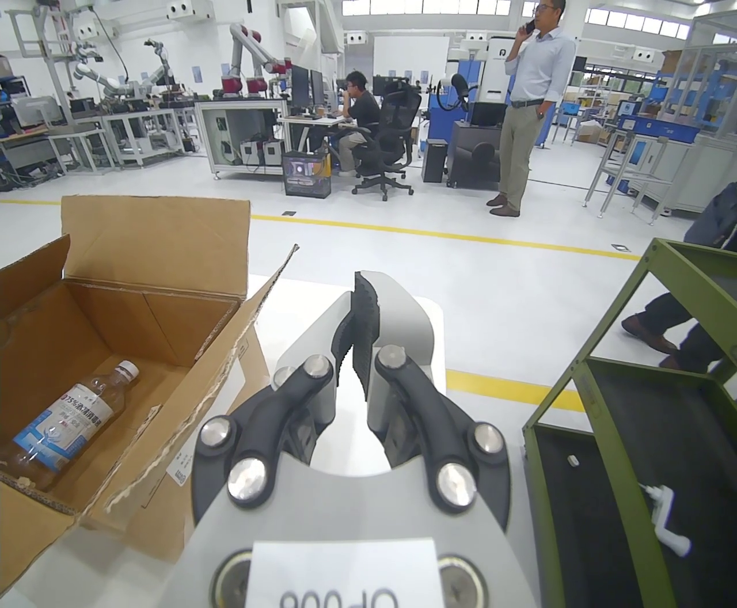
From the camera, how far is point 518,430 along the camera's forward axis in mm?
962

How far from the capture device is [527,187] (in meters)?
3.25

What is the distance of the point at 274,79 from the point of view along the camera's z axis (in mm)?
3030

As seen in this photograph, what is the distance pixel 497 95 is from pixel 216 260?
3.69 meters

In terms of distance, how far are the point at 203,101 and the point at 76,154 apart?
8.272 ft

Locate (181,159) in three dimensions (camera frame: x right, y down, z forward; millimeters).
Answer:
(-2737, -2083, 4183)

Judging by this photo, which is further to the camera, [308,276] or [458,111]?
[458,111]

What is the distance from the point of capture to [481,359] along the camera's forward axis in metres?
1.23

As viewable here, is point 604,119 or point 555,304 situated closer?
point 555,304

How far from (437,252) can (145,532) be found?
77.99 inches

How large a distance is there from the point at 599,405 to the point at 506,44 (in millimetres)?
3581

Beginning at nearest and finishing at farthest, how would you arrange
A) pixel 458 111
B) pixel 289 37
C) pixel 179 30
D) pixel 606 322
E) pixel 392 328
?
pixel 392 328, pixel 606 322, pixel 458 111, pixel 179 30, pixel 289 37

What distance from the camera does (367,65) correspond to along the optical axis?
550.2 cm

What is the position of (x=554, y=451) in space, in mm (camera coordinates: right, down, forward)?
(594, 476, 785)

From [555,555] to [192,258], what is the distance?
982 millimetres

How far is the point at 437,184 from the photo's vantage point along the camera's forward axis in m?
3.22

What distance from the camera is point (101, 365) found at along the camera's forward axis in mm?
452

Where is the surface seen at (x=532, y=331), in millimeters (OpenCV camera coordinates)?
(883, 192, 1363)

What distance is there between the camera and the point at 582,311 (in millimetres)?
1484

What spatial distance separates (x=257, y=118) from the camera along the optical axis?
3186mm

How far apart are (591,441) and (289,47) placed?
763.0 cm

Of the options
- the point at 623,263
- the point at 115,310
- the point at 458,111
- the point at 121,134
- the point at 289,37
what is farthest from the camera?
the point at 289,37

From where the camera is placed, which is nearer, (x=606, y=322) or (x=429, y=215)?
(x=606, y=322)
